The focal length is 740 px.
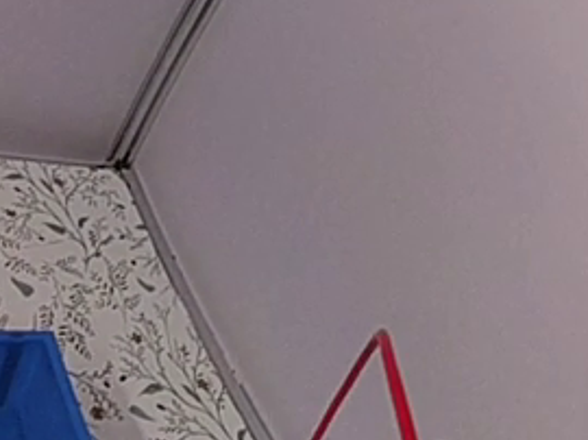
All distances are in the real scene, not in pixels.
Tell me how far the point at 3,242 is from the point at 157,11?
371 mm

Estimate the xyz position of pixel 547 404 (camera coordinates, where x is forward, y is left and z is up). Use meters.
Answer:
(0.597, -0.210, -0.162)

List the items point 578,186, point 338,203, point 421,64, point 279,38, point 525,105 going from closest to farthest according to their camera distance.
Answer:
point 578,186, point 525,105, point 421,64, point 338,203, point 279,38

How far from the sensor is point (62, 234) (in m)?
0.92

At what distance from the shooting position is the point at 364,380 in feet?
2.46

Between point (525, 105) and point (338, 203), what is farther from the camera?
point (338, 203)

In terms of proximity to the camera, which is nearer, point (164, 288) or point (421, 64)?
point (421, 64)

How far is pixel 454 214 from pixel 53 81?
1.950 feet

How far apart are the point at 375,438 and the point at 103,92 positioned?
609 mm

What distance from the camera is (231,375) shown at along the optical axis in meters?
0.90

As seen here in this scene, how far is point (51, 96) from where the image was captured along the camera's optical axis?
0.99 m

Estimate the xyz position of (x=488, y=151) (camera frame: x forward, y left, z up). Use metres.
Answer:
(0.647, -0.174, 0.060)

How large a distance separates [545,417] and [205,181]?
537mm

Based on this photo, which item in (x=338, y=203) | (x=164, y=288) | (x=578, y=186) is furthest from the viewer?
(x=164, y=288)

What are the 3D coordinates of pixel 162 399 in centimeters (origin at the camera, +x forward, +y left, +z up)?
(81.3, 14.9, -20.2)

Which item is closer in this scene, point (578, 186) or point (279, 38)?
point (578, 186)

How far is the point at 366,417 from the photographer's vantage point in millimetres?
749

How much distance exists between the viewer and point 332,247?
789 millimetres

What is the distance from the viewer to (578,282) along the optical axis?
1.900 ft

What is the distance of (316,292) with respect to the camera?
2.637ft

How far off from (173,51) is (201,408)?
48.6 cm

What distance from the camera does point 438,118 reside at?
690 millimetres

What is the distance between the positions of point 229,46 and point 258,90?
0.291ft
